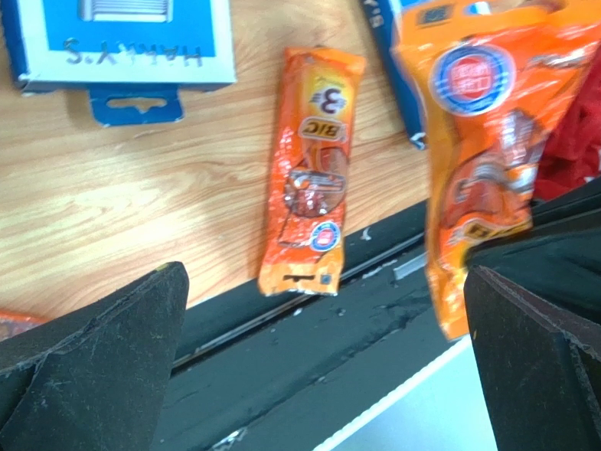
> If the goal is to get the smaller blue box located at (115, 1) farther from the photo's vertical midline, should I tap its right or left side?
right
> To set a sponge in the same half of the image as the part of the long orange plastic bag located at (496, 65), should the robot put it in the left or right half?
right
